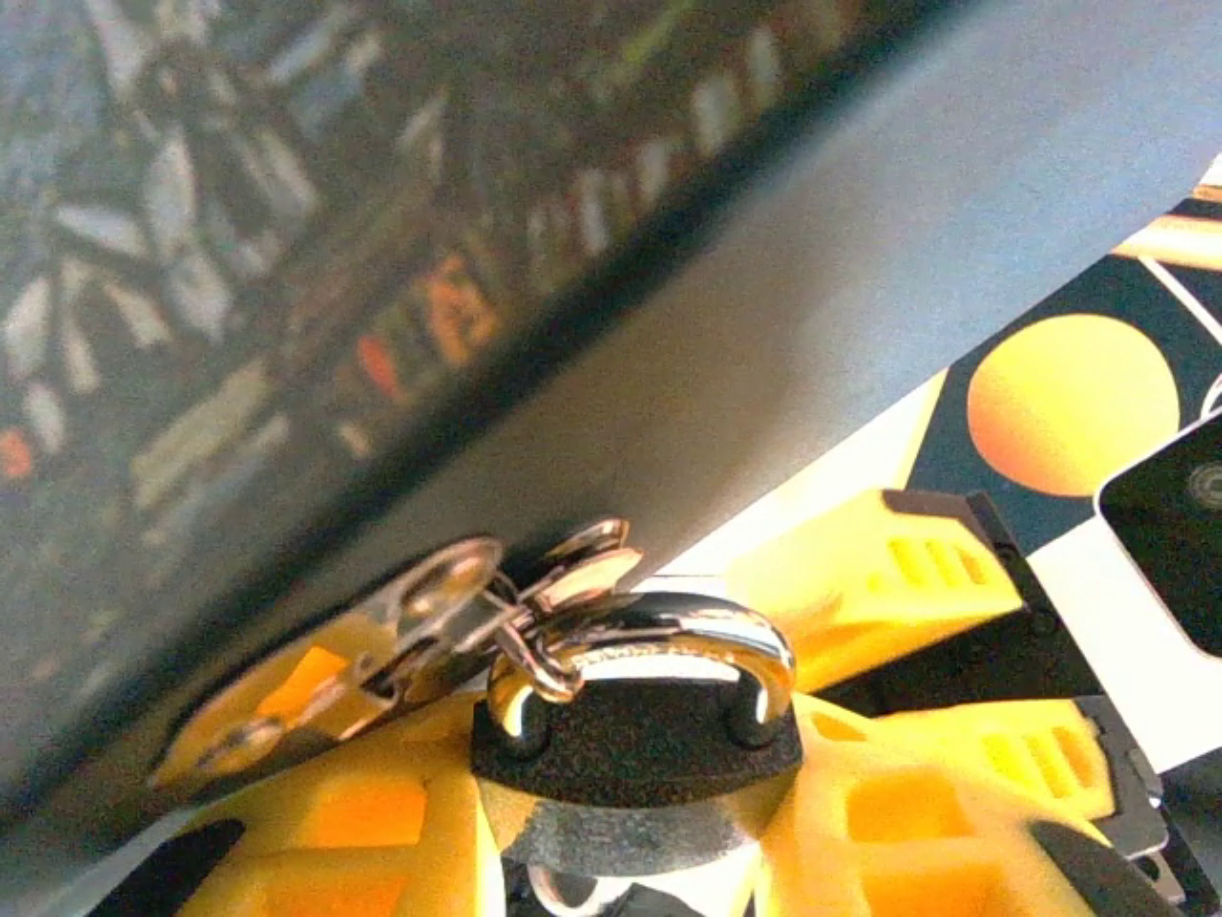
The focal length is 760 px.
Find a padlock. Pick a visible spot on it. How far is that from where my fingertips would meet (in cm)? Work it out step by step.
Where the fingertips would meet: pixel (618, 738), depth ≈ 9.4 cm
Padlock: pixel (652, 774), depth ≈ 6.9 cm
Ahead = object depth - fingertip depth = 6.9 - 9.4 = -2.5 cm
Right of the fingertips ≈ 0.3 cm
Down from the fingertips ≈ -0.6 cm
Distance = √(ahead² + right² + down²) = √((-2.5)² + 0.3² + (-0.6)²) = 2.6 cm
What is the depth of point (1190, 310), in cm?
69.2
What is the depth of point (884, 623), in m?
0.130
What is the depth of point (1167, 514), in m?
0.158
